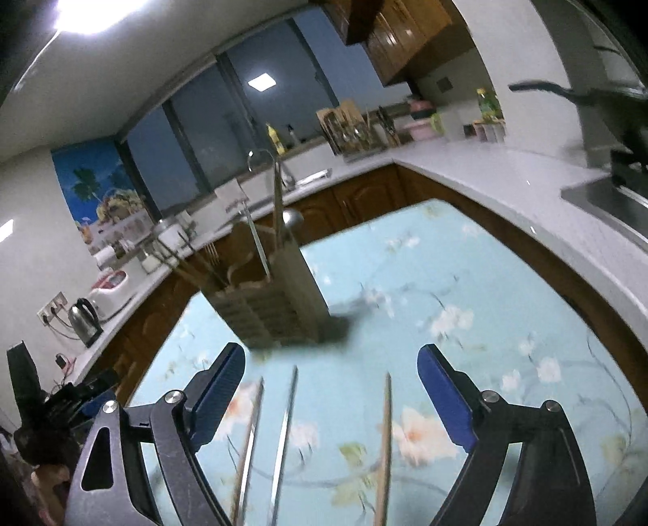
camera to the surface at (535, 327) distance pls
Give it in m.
0.196 m
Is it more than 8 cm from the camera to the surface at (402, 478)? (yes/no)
yes
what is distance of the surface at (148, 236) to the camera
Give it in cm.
178.8 cm
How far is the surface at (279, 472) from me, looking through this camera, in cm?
18.8 cm
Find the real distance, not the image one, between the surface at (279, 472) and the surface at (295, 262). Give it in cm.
24.9 cm
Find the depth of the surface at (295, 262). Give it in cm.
31.7 cm
